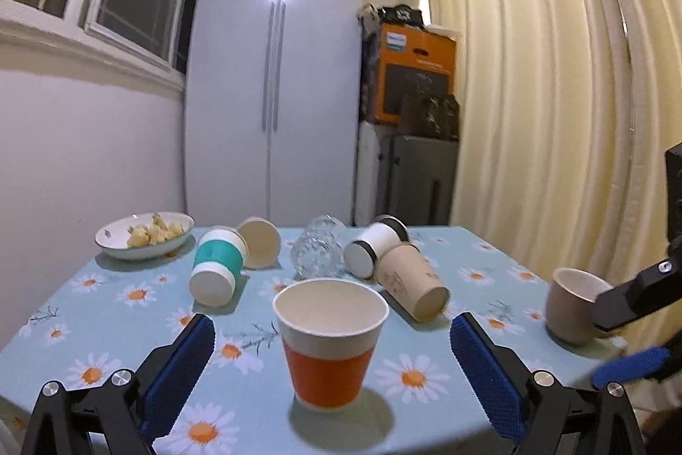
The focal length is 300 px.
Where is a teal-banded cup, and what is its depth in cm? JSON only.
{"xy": [217, 267], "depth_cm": 32.1}
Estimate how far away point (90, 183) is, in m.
0.684
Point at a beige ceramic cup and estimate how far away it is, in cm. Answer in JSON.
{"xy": [571, 309], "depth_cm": 24.8}
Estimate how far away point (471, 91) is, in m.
1.153
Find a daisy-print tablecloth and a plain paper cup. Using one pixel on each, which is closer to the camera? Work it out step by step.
Daisy-print tablecloth: pixel (429, 411), depth ~ 20.3 cm
Plain paper cup: pixel (260, 243), depth ~ 43.1 cm
Depths: 20.3 < 43.1
Closer to the camera: daisy-print tablecloth
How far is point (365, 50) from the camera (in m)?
1.498
